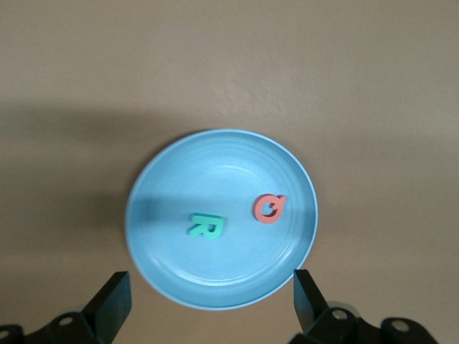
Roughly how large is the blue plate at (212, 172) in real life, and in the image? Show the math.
Physical span: about 19.7 cm
Edges: (125, 220), (317, 220)
Apparent span = 317 - 125 = 192 px
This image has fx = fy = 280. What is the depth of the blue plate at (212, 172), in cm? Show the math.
Depth = focal length * physical span / apparent span = 280 * 19.7 / 192 = 28.7 cm
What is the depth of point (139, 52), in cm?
25.9
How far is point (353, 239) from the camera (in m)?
0.341
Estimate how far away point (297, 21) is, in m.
0.276
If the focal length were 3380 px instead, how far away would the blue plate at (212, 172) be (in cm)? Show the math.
Depth = focal length * physical span / apparent span = 3380 * 19.7 / 192 = 346.8 cm
